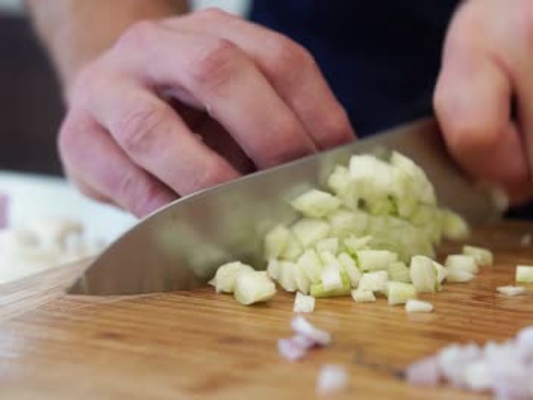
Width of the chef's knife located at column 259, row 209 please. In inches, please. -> 1.6in
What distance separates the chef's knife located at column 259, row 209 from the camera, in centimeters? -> 64.9cm
